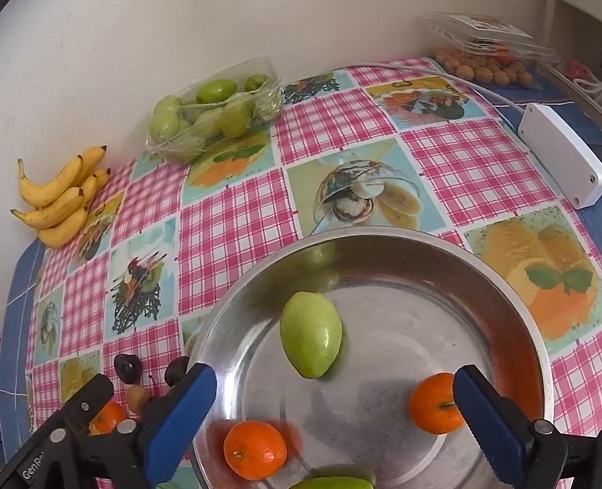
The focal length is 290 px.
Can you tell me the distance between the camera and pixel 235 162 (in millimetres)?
314

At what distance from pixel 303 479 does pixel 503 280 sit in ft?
0.608

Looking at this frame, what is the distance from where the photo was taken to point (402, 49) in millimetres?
357

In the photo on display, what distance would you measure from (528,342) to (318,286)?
0.148 metres

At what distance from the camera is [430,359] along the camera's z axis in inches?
6.38

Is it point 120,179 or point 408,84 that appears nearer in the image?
point 408,84

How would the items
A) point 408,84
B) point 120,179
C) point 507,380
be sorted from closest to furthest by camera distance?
1. point 507,380
2. point 408,84
3. point 120,179

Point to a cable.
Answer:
(507, 101)

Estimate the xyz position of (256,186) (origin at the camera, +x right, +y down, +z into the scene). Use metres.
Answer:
(-0.046, -0.059, 0.285)

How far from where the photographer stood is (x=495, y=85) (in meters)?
0.289

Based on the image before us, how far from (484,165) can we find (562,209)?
8.9 centimetres

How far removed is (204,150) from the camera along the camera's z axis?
1.110 feet

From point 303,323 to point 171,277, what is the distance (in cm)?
16.3

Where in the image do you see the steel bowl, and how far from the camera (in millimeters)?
(374, 236), 185 millimeters

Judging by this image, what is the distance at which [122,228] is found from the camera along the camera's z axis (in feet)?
1.086

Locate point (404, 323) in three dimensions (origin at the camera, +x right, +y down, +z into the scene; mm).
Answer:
(70, 53, 179)

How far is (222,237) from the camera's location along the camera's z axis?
0.265 metres

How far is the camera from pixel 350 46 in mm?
358

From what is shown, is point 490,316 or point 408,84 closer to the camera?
point 490,316
